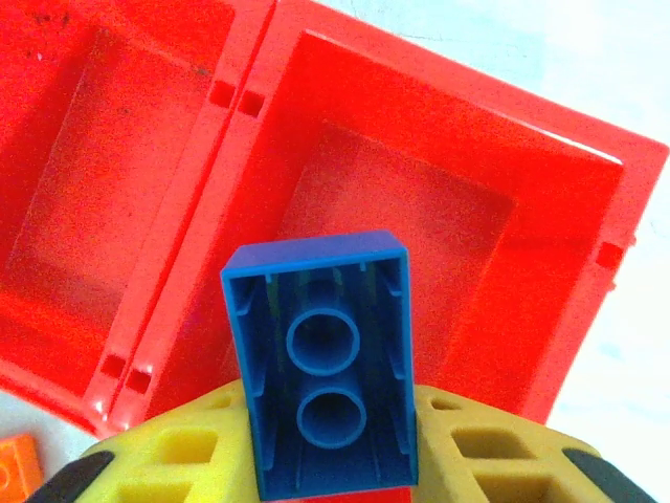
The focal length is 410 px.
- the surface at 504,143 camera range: 13 cm.
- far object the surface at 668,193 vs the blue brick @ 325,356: The surface at 668,193.
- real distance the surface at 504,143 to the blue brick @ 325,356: 10 cm.
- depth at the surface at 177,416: 7 cm.
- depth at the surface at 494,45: 19 cm.
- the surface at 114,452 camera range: 6 cm.
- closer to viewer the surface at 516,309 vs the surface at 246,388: The surface at 246,388.
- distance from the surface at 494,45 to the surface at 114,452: 21 cm.
